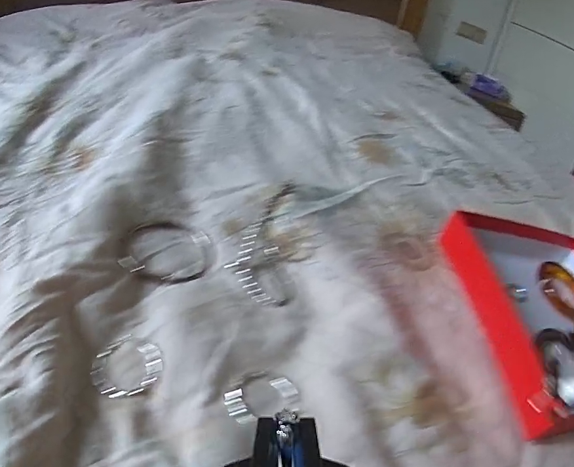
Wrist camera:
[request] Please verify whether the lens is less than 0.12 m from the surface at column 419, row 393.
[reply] no
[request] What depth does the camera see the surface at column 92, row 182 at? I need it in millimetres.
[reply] 334 mm
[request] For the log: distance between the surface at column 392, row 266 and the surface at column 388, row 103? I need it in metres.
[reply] 0.503 m
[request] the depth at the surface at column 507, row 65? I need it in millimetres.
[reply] 1749 mm
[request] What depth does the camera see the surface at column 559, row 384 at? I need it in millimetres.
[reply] 260 mm
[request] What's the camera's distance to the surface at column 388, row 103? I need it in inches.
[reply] 28.9 in
